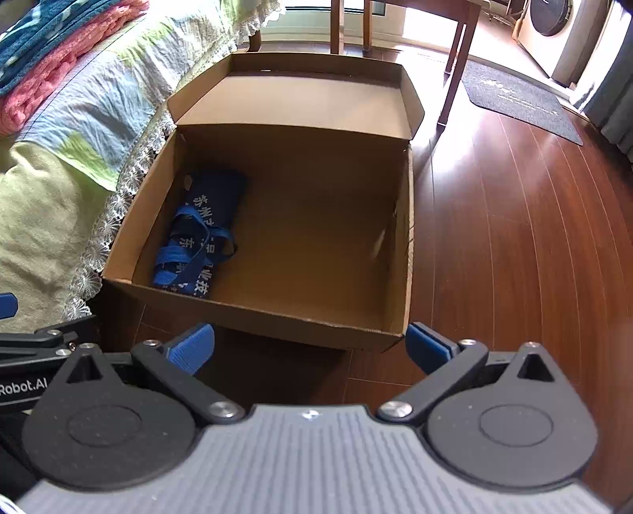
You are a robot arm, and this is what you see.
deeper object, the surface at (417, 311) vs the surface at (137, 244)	surface at (417, 311)
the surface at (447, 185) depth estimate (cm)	70.6
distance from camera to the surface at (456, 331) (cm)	54.3
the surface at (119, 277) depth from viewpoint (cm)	30.0
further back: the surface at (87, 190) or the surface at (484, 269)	surface at (484, 269)
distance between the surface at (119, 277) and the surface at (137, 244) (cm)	5.1
